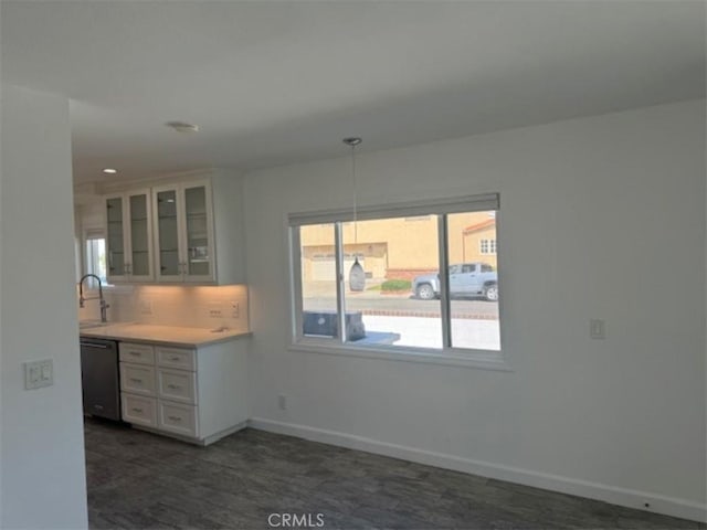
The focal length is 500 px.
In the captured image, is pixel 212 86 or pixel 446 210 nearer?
pixel 212 86

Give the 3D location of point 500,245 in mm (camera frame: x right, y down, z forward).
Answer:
(983, -129, 3307)

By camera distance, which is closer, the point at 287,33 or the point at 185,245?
the point at 287,33

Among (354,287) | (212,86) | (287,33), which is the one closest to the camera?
(287,33)

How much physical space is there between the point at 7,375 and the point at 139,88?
1.35m

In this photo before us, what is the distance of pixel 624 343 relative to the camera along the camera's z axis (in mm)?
2936

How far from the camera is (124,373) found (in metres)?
4.48

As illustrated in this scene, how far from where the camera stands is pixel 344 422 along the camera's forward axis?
4.00 meters

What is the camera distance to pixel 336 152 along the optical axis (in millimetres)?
3746

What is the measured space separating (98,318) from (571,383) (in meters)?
5.09

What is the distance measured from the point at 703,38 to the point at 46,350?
299cm

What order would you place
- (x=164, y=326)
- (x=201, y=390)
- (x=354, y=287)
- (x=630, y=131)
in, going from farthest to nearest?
(x=164, y=326) → (x=201, y=390) → (x=354, y=287) → (x=630, y=131)

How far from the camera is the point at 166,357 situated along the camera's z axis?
13.8ft

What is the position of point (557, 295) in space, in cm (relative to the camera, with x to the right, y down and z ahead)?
(128, 19, 312)

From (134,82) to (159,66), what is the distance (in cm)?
23

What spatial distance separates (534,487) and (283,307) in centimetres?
234

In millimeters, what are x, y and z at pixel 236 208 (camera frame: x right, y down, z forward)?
(-1044, -510, 4441)

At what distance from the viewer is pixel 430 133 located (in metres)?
3.24

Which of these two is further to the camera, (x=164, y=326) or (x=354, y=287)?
(x=164, y=326)

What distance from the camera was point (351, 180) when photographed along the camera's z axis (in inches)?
153

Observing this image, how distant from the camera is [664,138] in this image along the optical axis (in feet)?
9.16

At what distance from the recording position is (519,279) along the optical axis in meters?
3.25

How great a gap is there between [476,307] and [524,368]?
0.52 m
